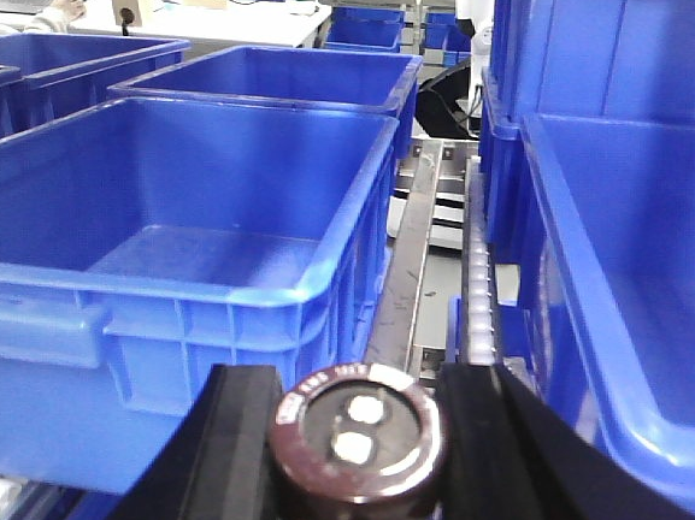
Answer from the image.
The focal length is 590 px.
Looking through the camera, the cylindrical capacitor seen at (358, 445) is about 9.1cm away.
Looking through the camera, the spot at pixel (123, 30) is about 153.1cm away.
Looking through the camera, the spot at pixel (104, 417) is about 32.5cm away.
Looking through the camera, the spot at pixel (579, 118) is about 60.3cm away.
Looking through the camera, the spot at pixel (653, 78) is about 57.6cm away.
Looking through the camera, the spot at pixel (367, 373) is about 10.1cm away.
